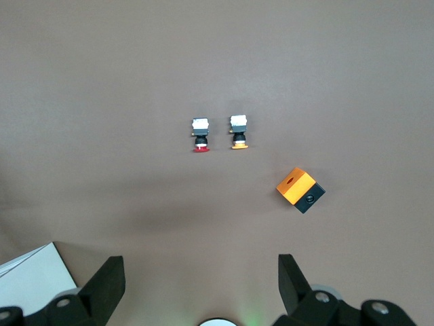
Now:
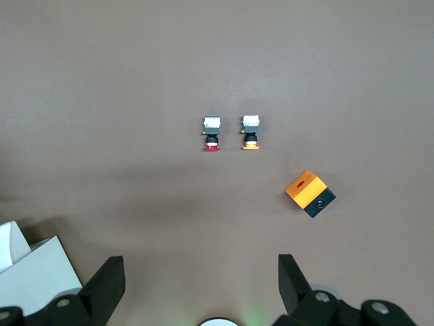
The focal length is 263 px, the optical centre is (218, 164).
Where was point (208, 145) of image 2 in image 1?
[198, 146]
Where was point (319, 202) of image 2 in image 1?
[309, 198]
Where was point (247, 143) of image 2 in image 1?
[236, 143]
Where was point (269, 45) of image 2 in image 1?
[253, 46]
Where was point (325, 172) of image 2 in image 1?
[314, 168]
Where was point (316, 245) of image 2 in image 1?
[309, 241]
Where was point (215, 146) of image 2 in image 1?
[205, 147]
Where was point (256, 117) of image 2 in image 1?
[244, 116]
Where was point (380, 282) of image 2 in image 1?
[375, 275]
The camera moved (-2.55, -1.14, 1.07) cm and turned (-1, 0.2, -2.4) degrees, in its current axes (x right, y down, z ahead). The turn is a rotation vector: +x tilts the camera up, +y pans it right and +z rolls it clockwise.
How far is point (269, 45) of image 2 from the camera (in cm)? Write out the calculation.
Match in image 1: (253, 46)
Lens distortion: small
With the camera's turn undone = (253, 46) rotated by (1, -0.2, 2.4) degrees = (257, 42)
Disparity in x = 257 - 269 = -12 px
Pixels from centre = 257 - 218 = 39 px
Depth = (focal length · move right - pixels from centre · move ahead) / disparity = (263 · (-2.55) - 39 · 1.07) / (-12) = (-670.65 - 41.73) / (-12) = -712.38 / (-12) = 59.4 cm
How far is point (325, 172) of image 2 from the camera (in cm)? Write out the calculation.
Match in image 1: (314, 168)
Lens distortion: small
With the camera's turn undone = (314, 168) rotated by (1, -0.2, 2.4) degrees = (313, 167)
Disparity in x = 313 - 325 = -12 px
Pixels from centre = 313 - 218 = 95 px
Depth = (focal length · move right - pixels from centre · move ahead) / disparity = (263 · (-2.55) - 95 · 1.07) / (-12) = (-670.65 - 101.65) / (-12) = -772.3 / (-12) = 64.4 cm
